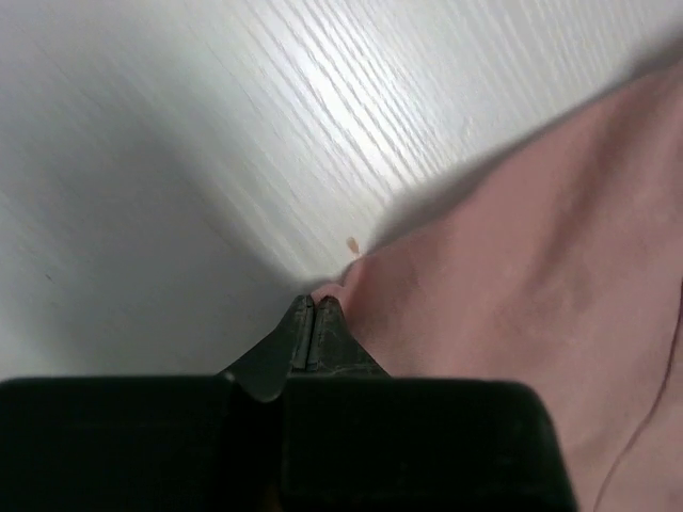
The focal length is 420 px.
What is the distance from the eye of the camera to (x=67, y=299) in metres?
0.133

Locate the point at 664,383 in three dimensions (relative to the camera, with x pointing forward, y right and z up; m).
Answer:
(0.183, 0.146, -0.055)

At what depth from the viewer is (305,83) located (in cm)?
12.7

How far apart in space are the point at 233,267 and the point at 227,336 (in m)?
0.026

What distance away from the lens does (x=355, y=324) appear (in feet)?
0.497

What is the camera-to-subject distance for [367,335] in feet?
0.498

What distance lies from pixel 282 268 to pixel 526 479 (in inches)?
4.71

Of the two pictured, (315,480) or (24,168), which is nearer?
(315,480)

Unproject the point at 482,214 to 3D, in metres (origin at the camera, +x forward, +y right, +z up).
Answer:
(0.147, 0.053, 0.016)

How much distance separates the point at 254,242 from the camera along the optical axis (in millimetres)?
140

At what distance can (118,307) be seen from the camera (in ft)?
0.451

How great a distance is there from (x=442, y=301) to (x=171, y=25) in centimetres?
12.1

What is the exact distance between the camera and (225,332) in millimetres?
148

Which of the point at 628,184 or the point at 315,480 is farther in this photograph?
the point at 628,184

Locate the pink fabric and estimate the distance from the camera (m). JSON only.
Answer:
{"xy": [534, 267], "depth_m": 0.156}

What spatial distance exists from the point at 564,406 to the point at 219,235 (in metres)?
0.156

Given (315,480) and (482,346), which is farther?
(482,346)

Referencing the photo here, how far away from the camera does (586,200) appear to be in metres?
0.150
